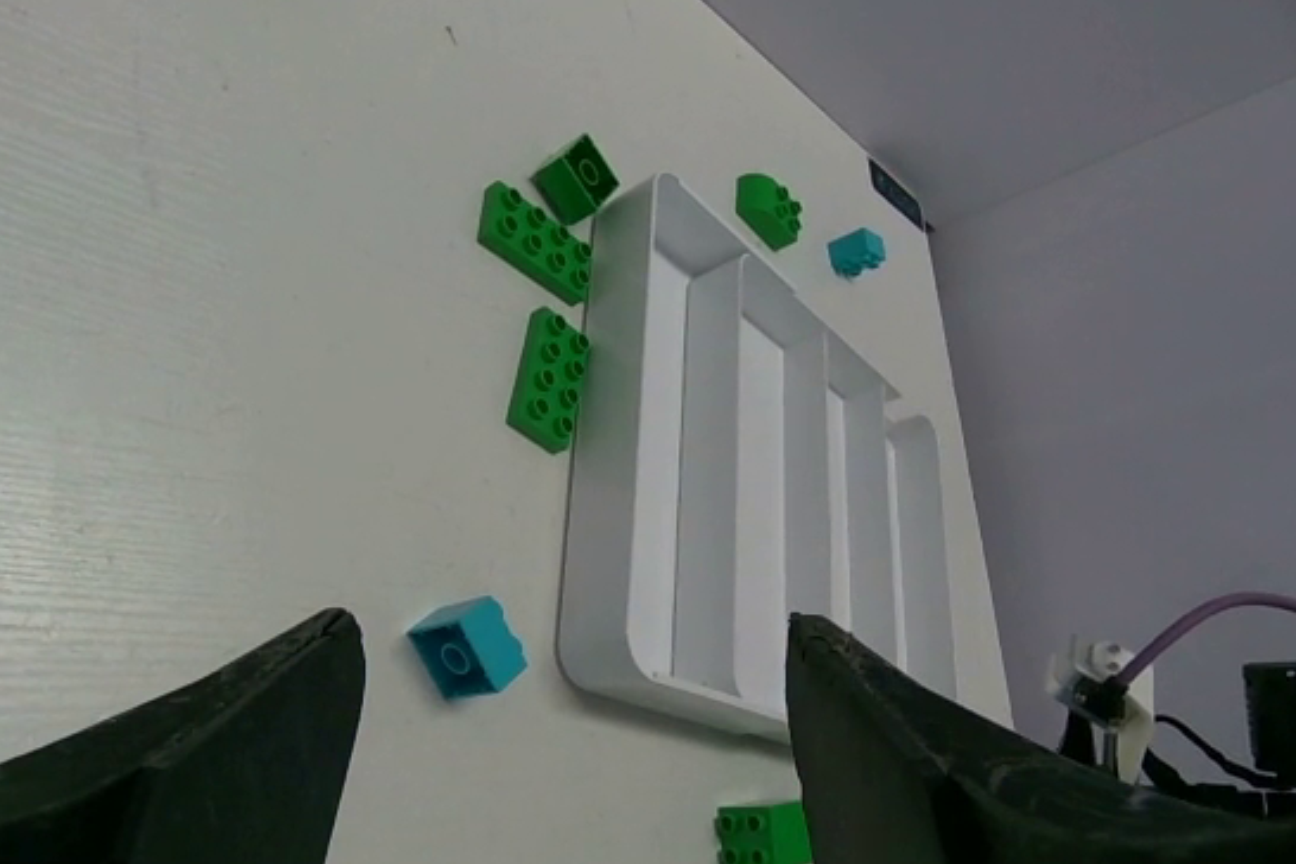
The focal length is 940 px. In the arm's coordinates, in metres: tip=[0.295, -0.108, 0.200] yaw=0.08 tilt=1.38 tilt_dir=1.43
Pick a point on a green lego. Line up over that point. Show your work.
Green lego: at (765, 836)
Spot straight below the gripper: (97, 753)
Error right in the image ≈ 0.299 m
Error up in the image ≈ -0.006 m
Image right, in the arm's axes = (cos(yaw), sin(yaw)) = (cos(0.08), sin(0.08)) = (0.997, 0.080)
Image up, in the arm's axes = (-sin(yaw), cos(yaw)) = (-0.080, 0.997)
Move = error right · image right + error up · image up = 0.299 · (0.997, 0.080) + (-0.006) · (-0.080, 0.997) = (0.299, 0.018) m
Goal = tip + move = (0.295, -0.108) + (0.299, 0.018) = (0.594, -0.090) m
Distance to move = √(0.299² + 0.018²) = 0.300 m
Lined up before moving (within 0.02 m)? 0.300 ≥ 0.02, so no
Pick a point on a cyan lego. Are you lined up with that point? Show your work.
Cyan lego: at (466, 646)
Spot straight below the gripper: (97, 753)
Error right in the image ≈ 0.109 m
Error up in the image ≈ 0.048 m
Image right, in the arm's axes = (cos(yaw), sin(yaw)) = (cos(0.08), sin(0.08)) = (0.997, 0.080)
Image up, in the arm's axes = (-sin(yaw), cos(yaw)) = (-0.080, 0.997)
Move = error right · image right + error up · image up = 0.109 · (0.997, 0.080) + 0.048 · (-0.080, 0.997) = (0.105, 0.057) m
Goal = tip + move = (0.295, -0.108) + (0.105, 0.057) = (0.400, -0.051) m
Distance to move = √(0.105² + 0.057²) = 0.119 m
Lined up (within 0.02 m)? 0.119 ≥ 0.02, so no
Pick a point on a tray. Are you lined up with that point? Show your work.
Tray: at (618, 426)
Spot straight below the gripper: (97, 753)
Error right in the image ≈ 0.180 m
Error up in the image ≈ 0.165 m
Image right, in the arm's axes = (cos(yaw), sin(yaw)) = (cos(0.08), sin(0.08)) = (0.997, 0.080)
Image up, in the arm's axes = (-sin(yaw), cos(yaw)) = (-0.080, 0.997)
Move = error right · image right + error up · image up = 0.180 · (0.997, 0.080) + 0.165 · (-0.080, 0.997) = (0.166, 0.179) m
Goal = tip + move = (0.295, -0.108) + (0.166, 0.179) = (0.461, 0.071) m
Distance to move = √(0.166² + 0.179²) = 0.244 m
Lined up (within 0.02 m)? 0.244 ≥ 0.02, so no
